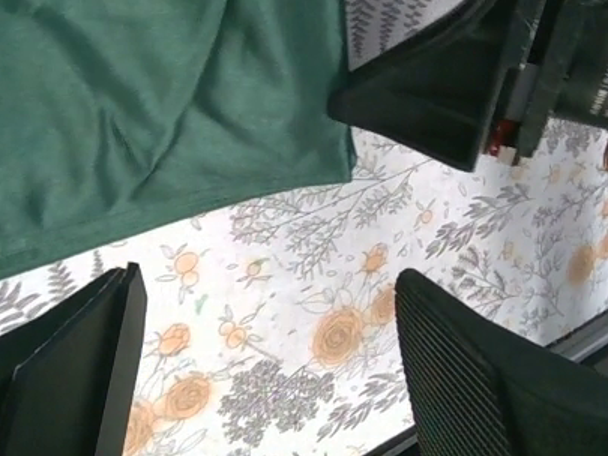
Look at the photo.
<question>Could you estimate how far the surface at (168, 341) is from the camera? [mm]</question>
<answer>About 347 mm.</answer>
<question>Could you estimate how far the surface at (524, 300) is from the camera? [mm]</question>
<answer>About 531 mm.</answer>
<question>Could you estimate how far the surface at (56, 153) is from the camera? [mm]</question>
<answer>About 281 mm.</answer>
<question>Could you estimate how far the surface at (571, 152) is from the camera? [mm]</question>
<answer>About 504 mm.</answer>
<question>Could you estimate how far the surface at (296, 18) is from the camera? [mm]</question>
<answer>About 321 mm.</answer>
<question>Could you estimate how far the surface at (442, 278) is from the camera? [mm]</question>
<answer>About 463 mm.</answer>
